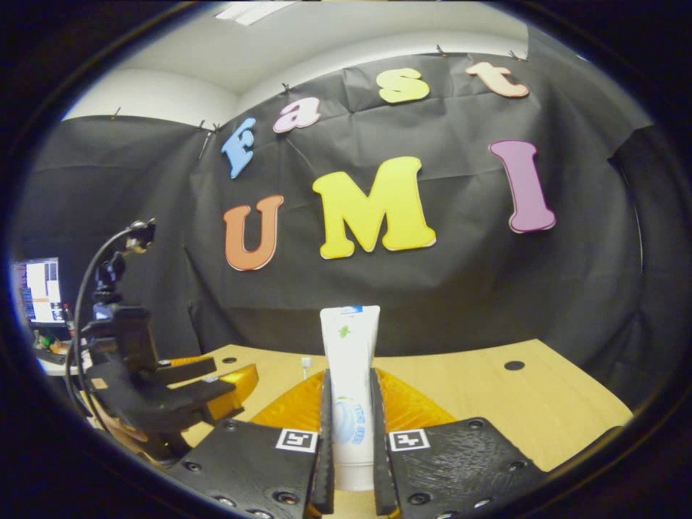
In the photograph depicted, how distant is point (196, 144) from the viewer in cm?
110.2

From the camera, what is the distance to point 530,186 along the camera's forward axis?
17.08 inches

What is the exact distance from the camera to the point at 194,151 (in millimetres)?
1089

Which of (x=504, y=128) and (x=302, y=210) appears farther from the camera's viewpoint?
(x=302, y=210)

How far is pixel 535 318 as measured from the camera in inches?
18.19

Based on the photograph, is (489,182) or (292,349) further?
(292,349)

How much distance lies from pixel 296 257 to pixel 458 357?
0.615 m

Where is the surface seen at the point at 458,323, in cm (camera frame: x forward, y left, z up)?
(56.3, -30.8, -19.9)

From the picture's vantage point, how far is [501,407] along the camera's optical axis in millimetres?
258

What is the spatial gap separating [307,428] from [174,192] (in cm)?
141.6

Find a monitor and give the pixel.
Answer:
(40, 288)

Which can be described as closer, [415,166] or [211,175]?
[415,166]

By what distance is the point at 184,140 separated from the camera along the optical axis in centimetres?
101.9

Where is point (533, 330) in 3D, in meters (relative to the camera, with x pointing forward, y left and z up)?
(0.466, -0.530, -0.226)

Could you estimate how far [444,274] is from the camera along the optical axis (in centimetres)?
57.6

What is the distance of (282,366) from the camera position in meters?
0.613

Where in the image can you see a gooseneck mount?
(108, 267)

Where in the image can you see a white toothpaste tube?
[349,339]

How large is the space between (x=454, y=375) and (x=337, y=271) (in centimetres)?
47.6

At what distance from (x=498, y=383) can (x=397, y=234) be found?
51.4cm
